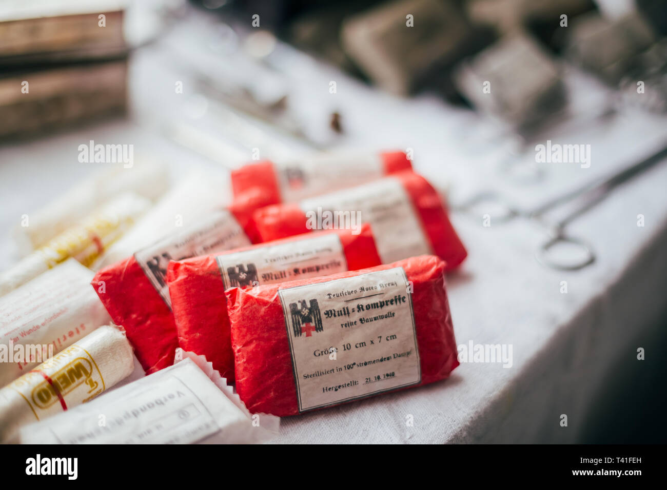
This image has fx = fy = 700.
The blurred grey bundle at pixel (512, 80) less wide than 0.11 m? Yes.
What's nearer the camera in this picture, the red paper wrapped bandage packet at pixel (342, 335) or the blurred grey bundle at pixel (512, 80)? Depth-wise, of the red paper wrapped bandage packet at pixel (342, 335) and the blurred grey bundle at pixel (512, 80), the nearer is the red paper wrapped bandage packet.
What's the as-the-crow-flies distance from the blurred grey bundle at pixel (512, 80) to the red paper wrapped bandage packet at pixel (342, 335)? [meters] As the crow flies, the blurred grey bundle at pixel (512, 80) to the red paper wrapped bandage packet at pixel (342, 335) is 0.309 m.
If you measured the red paper wrapped bandage packet at pixel (342, 335) with a tape, what would you get along its longest side? [meters] The overall length of the red paper wrapped bandage packet at pixel (342, 335) works out to 0.101 m.
Give me the depth of the white gauze packet at pixel (160, 412). [meters] The z-distance from the camera to the white gauze packet at pixel (160, 412) is 0.302 m.
Need to know how long the white gauze packet at pixel (160, 412) is before moving on. [meters] Along its longest axis, the white gauze packet at pixel (160, 412) measures 0.110 m.
